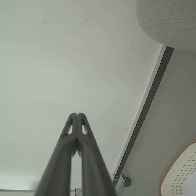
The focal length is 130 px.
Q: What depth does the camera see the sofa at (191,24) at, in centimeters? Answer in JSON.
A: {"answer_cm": 22.4}
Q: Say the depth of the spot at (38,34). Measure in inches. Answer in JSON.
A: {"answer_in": 21.3}
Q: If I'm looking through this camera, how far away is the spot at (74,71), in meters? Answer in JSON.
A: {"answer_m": 0.642}
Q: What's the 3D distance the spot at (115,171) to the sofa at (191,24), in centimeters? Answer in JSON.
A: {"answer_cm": 107.0}
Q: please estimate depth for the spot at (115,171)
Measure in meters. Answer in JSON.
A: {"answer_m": 1.040}
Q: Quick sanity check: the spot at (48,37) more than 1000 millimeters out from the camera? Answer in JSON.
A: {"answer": false}
